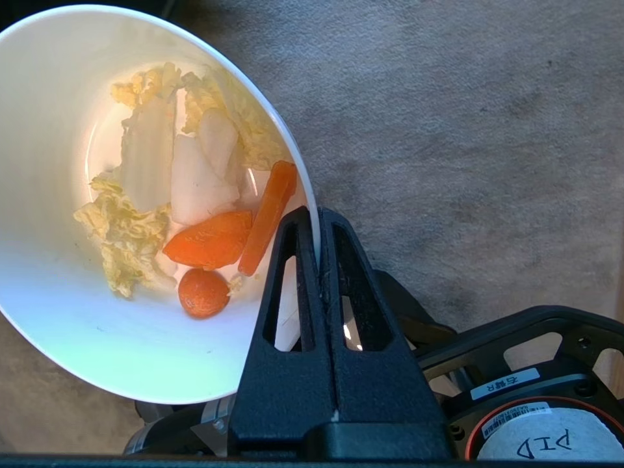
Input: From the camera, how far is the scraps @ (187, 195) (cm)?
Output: 15.5 cm
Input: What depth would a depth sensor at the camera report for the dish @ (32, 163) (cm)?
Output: 14.7 cm
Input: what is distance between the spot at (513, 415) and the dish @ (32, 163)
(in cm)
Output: 29.1 cm
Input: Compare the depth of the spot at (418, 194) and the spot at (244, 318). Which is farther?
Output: The spot at (418, 194)
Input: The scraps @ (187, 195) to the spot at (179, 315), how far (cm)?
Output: 4.9 cm
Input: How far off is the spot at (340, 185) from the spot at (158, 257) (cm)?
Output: 62.8 cm
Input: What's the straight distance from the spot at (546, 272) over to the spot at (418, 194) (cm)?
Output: 28.0 cm
